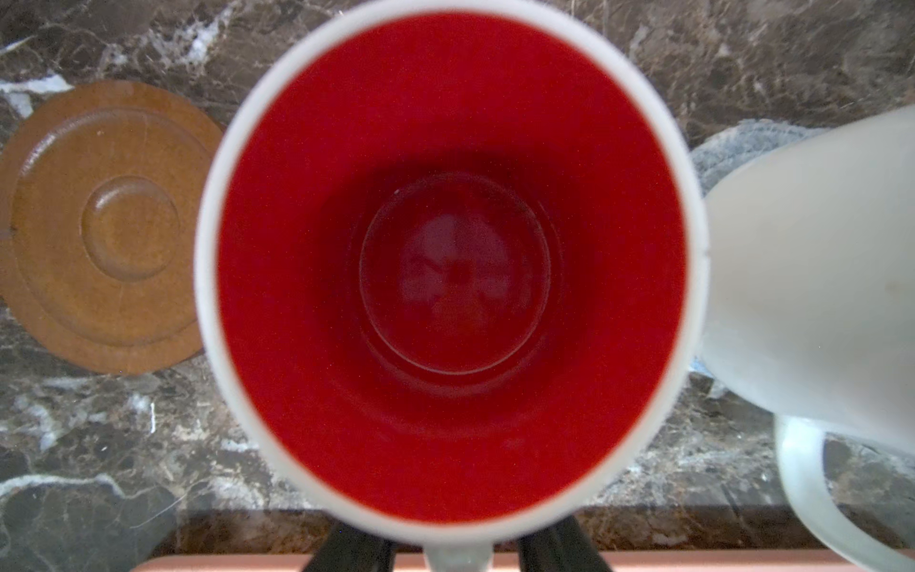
how far from the red cup at (452, 259) are the gripper tips right now

~69 millimeters

How far is the plain white cup at (808, 338) displaced sideways from the gripper fingers?

93 millimeters to the right

How far must you still advance to be level with the plain white cup at (808, 338)?

~6 millimeters

